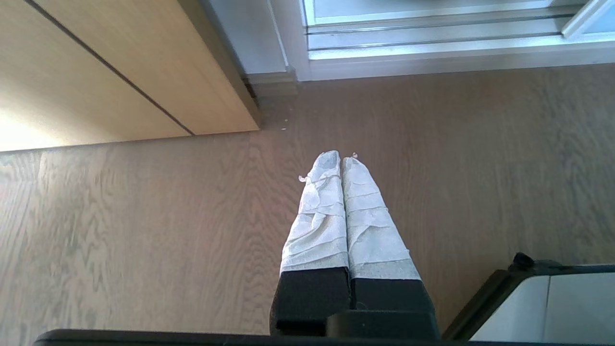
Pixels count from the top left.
Prompt: Can you tell if point column 334, row 88 is more than 40 centimeters away from the camera?
Response: Yes.

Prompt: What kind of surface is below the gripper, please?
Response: A brown wood-grain floor.

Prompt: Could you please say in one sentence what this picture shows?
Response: A gripper with two fingers wrapped in white tape is held above a brown wood floor, near a light wood panelled piece and a white frame.

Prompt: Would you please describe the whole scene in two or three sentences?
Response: The view looks down past two white-wrapped gripper fingers with black bases toward a brown wood-grain floor. A light wood piece with a dark seam is at the upper left, and a white frame with a track runs along the top right. Part of a black-edged object with a pale surface shows at the lower right.

Prompt: Could you estimate how far the point located at column 28, row 130 is from the camera in cm?
Response: 67.1 centimeters.

Prompt: How distant is point column 213, row 297 from point column 431, row 185 in cm?
Response: 52.9 centimeters.

